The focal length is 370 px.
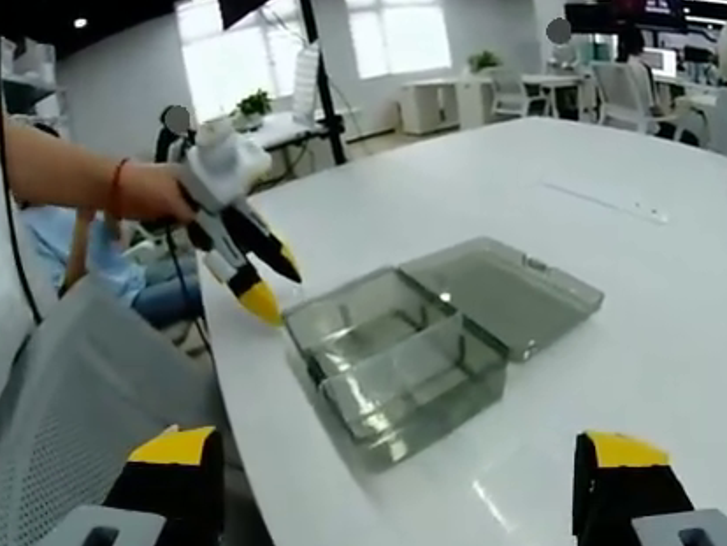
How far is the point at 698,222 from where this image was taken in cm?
37.0

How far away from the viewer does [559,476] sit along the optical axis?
178 mm

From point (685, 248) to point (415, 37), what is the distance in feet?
18.001

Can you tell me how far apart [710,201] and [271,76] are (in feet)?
16.069

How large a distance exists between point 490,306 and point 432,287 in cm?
5.9

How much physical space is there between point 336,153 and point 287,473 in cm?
102.6

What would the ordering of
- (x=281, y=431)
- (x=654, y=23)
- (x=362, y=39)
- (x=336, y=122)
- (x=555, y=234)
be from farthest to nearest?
(x=362, y=39) > (x=654, y=23) > (x=336, y=122) > (x=555, y=234) > (x=281, y=431)

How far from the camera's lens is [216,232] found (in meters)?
0.328

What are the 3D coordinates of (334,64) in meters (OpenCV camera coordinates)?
(-0.446, -2.799, 4.437)

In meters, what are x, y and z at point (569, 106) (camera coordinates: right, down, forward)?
(2.257, -1.882, 3.381)

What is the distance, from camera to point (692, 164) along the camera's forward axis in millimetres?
563

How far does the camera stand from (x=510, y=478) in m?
0.189

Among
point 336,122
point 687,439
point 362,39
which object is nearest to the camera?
point 687,439

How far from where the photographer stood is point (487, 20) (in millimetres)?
4771

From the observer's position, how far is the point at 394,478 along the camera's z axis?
0.211 m

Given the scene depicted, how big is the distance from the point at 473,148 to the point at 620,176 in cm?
39.6

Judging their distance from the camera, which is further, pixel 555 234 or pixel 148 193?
pixel 555 234

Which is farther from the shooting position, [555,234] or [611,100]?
[611,100]

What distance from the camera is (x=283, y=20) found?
3950 mm

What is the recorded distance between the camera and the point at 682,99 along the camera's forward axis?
5.312ft

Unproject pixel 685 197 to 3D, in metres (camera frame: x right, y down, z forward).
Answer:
(0.532, -0.128, 0.437)

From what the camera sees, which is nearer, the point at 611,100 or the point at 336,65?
the point at 611,100

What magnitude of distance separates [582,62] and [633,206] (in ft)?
11.832
